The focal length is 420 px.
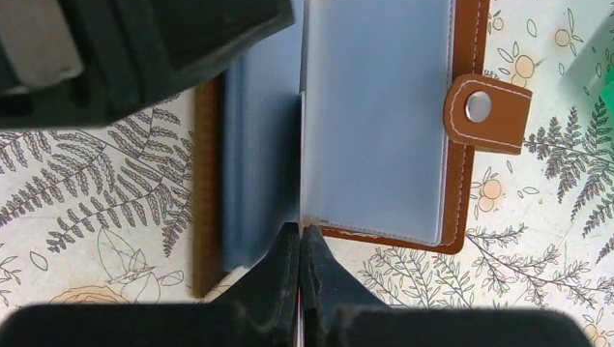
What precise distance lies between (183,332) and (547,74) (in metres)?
0.22

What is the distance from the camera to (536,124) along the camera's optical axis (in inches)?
8.00

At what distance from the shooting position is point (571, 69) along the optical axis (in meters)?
0.20

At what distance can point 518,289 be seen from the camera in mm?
213

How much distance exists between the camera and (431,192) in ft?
0.45

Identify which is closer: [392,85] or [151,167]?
[392,85]

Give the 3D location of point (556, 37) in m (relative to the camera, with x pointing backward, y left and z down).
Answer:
(-0.200, -0.119, -0.065)

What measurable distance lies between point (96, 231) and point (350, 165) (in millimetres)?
107

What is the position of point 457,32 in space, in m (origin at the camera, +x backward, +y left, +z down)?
(-0.135, -0.048, -0.045)

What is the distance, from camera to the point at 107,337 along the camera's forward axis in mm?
32

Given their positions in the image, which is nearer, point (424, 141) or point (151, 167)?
point (424, 141)

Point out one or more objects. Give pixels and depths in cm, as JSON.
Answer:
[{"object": "brown leather card holder", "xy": [470, 39], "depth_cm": 13.6}, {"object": "thin credit card", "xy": [308, 159], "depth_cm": 14.3}]

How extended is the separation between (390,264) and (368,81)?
94 millimetres

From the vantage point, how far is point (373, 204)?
14.0cm

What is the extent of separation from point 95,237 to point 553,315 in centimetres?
17.2

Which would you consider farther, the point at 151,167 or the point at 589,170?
the point at 589,170

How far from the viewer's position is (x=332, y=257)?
0.362 ft

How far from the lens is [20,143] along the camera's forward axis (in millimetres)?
159
